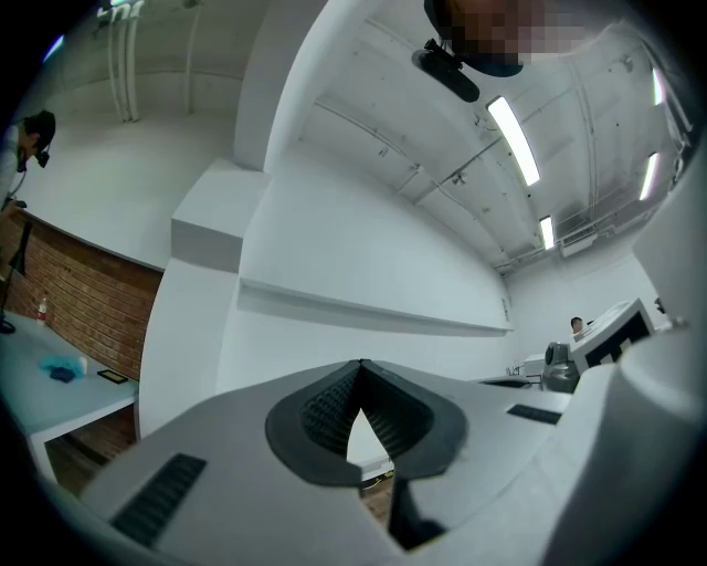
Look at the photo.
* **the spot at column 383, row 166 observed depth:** 170.5 centimetres
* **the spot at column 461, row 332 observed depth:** 202.8 centimetres
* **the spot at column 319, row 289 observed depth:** 101.9 centimetres
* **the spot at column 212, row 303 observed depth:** 66.1 centimetres
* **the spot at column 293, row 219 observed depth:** 107.8 centimetres
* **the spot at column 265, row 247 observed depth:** 91.9 centimetres
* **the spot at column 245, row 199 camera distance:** 76.3 centimetres
